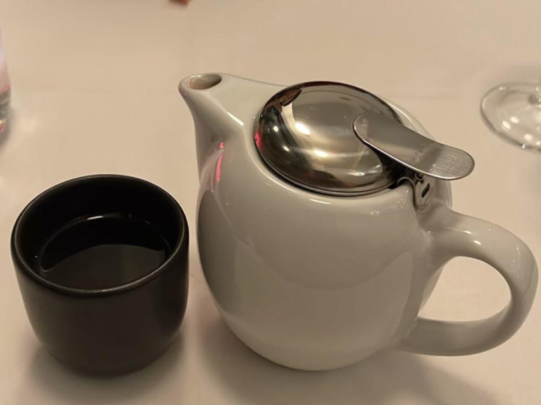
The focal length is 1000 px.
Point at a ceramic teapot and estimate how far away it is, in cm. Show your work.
Location: (337, 223)
Endpoints: (179, 88), (497, 343)
Span in the image = √((497 − 179)² + (343 − 88)²) = 408 px
Actual span ≈ 18.1 cm
Distance from the camera = focal length × actual span ÷ span in the image = 1000 × 18.1 ÷ 408 = 44.4 cm
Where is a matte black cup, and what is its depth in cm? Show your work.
Location: (111, 308)
Endpoints: (89, 176), (116, 372)
Span in the image = √((116 − 89)² + (372 − 176)²) = 198 px
Actual span ≈ 9.2 cm
Distance from the camera = focal length × actual span ÷ span in the image = 1000 × 9.2 ÷ 198 = 46.5 cm
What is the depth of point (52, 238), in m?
0.492
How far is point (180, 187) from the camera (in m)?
0.602
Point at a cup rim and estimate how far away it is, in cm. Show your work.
Location: (105, 290)
Endpoints: (12, 251), (186, 229)
Span in the image = √((186 − 12)² + (251 − 229)²) = 175 px
Actual span ≈ 7.9 cm
Distance from the camera = focal length × actual span ÷ span in the image = 1000 × 7.9 ÷ 175 = 45.1 cm
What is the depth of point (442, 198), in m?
0.458
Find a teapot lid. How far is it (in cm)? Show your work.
Location: (347, 142)
Endpoints: (256, 124), (472, 167)
Span in the image = √((472 − 256)² + (167 − 124)²) = 220 px
Actual span ≈ 9.7 cm
Distance from the camera = focal length × actual span ÷ span in the image = 1000 × 9.7 ÷ 220 = 44.1 cm
